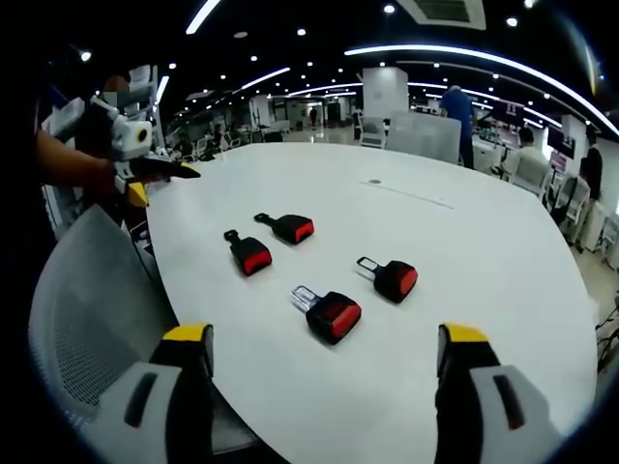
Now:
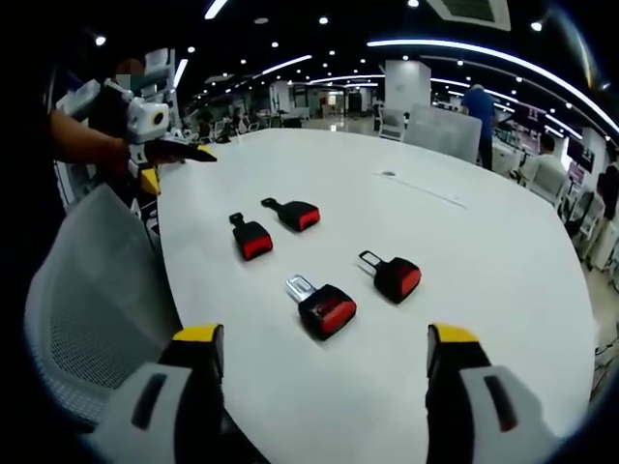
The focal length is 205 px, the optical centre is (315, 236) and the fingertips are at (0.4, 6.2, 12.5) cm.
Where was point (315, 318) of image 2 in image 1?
[324, 325]
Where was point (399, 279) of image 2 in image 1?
[398, 281]
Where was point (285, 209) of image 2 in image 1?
[280, 223]
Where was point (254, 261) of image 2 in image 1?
[255, 276]
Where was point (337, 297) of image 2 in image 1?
[342, 302]
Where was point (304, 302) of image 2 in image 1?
[310, 310]
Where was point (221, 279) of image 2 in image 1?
[223, 296]
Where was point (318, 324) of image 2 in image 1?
[327, 329]
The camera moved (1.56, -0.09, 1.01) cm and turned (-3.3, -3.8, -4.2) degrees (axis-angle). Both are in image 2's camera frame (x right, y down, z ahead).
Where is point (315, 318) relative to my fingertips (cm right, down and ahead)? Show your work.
Same point in image 1: (324, 325)
Lens distortion: small
Corrected for the turn = (324, 325) rotated by (3.3, 3.8, 4.2) degrees = (331, 313)
Parallax in x = 331 - 315 = 16 px
Pixels from centre = 331 - 315 = 16 px
Depth = (focal length × move right - pixels from centre × move ahead) / parallax = (205 × 1.56 - 16 × 1.01) / 16 = (319.8 - 16.16) / 16 = 303.64 / 16 = 19.0 cm
Right of the camera ≈ 0.0 cm
Down from the camera ≈ 8.1 cm
From the fingertips = (right, down, depth) - fingertips = (0.0, 8.1, 19.0) - (0.4, 6.2, 12.5) = (-0.4, 1.9, 6.5) cm
Between the fingers? no
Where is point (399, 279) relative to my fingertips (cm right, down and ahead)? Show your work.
Same point in image 1: (398, 281)
Lens distortion: small
Corrected for the turn = (398, 281) rotated by (3.3, 3.8, 4.2) degrees = (410, 276)
Parallax in x = 410 - 399 = 11 px
Pixels from centre = 410 - 315 = 95 px
Depth = (focal length × move right - pixels from centre × move ahead) / parallax = (205 × 1.56 - 95 × 1.01) / 11 = (319.8 - 95.95) / 11 = 223.85 / 11 = 20.3 cm
Right of the camera ≈ 9.1 cm
Down from the camera ≈ 4.7 cm
From the fingertips = (right, down, depth) - fingertips = (9.1, 4.7, 20.3) - (0.4, 6.2, 12.5) = (8.7, -1.5, 7.8) cm
Between the fingers? no
